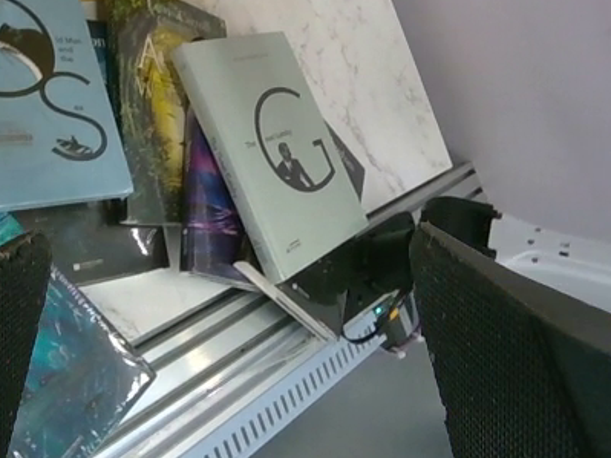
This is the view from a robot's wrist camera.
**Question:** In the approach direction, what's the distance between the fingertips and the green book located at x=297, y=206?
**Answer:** approx. 0.232 m

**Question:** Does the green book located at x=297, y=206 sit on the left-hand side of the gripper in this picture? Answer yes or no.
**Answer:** no

